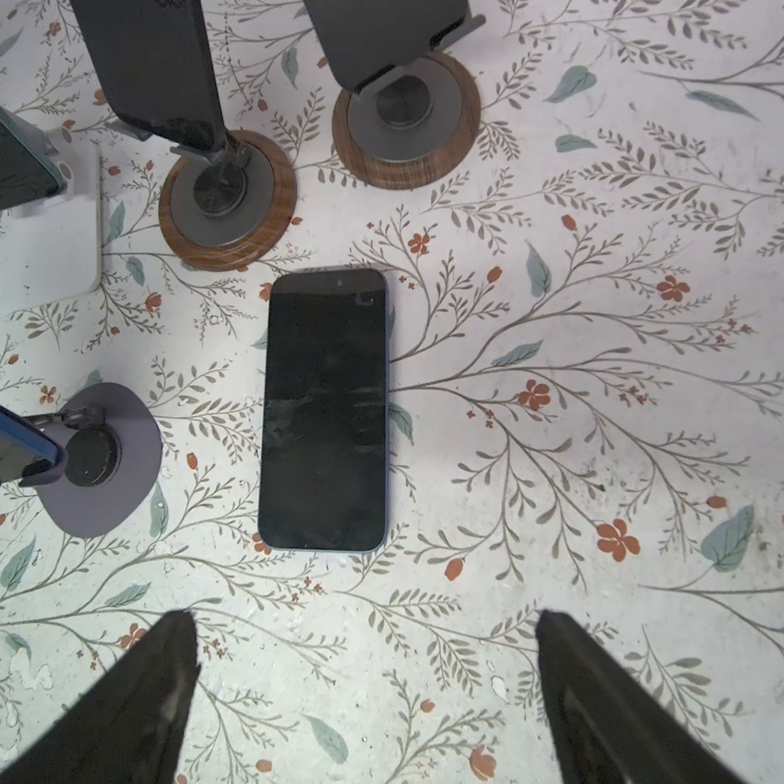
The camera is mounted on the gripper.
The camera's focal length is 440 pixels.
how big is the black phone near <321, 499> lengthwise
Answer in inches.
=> 5.7 inches
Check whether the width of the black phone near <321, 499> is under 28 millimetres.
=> no
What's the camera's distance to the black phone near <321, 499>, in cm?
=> 23.4 centimetres
